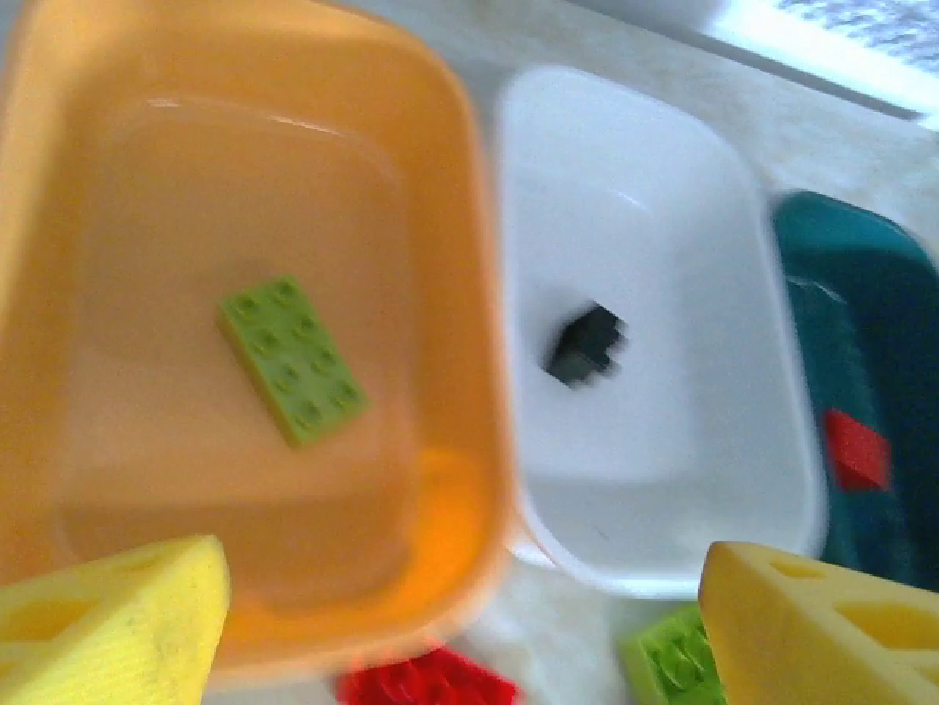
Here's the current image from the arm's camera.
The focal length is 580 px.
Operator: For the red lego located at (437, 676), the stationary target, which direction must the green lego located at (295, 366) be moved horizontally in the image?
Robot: right
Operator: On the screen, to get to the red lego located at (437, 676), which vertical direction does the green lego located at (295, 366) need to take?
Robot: down
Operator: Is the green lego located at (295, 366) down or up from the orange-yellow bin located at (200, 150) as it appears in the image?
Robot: down
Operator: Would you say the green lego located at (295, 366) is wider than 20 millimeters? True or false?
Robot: true
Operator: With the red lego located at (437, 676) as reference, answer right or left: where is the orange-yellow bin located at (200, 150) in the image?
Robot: left
